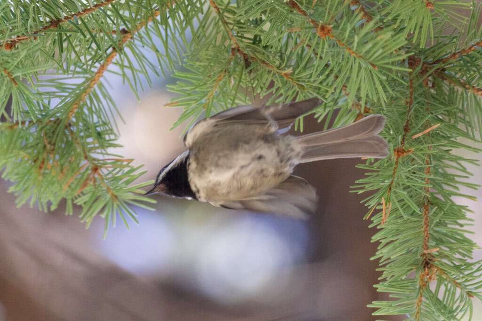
<question>Quick check: how far is the spot at pixel <96, 113> from the chickadee seen at <261, 158>, in cm? Format: JSON</question>
<answer>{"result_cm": 9.7}</answer>
<question>i need the depth for the spot at pixel <194, 146>
(in cm) Format: JSON</question>
<answer>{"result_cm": 31.0}</answer>
<question>Q: distance between the spot at pixel <194, 146> and the spot at pixel <27, 31>, in cm? Format: JSON</question>
<answer>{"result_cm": 9.9}</answer>
<question>Which is farther from the spot the photo was taken from, the spot at pixel <27, 31> or the spot at pixel <96, 113>? Format: JSON</question>
<answer>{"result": "spot at pixel <96, 113>"}</answer>
<question>How far away from the viewer does the chickadee sit, in cm? Format: JSON</question>
<answer>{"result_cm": 30.3}</answer>
